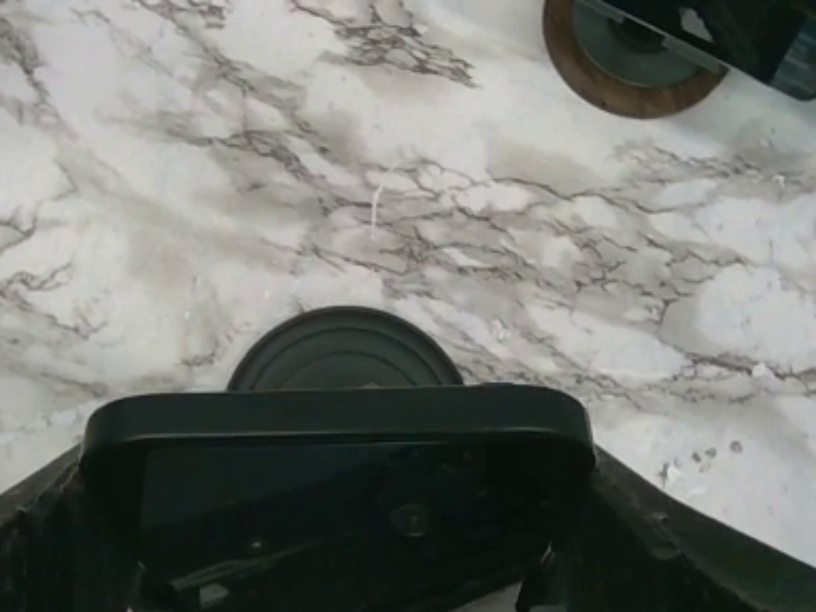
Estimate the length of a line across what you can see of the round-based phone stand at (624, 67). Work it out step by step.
True span ≈ 8.1 cm
Edge pixels: (542, 26), (695, 103)
Apparent span = √((695 - 542)² + (103 - 26)²) = 171 px
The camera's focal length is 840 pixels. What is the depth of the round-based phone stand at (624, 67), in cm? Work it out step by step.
Depth = focal length · true span / apparent span = 840 · 8.1 / 171 = 39.8 cm
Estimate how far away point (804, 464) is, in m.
0.382
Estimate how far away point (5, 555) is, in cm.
9.3
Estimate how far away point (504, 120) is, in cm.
39.3
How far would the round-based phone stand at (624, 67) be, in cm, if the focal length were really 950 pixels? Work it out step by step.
Depth = focal length · true span / apparent span = 950 · 8.1 / 171 = 45.0 cm
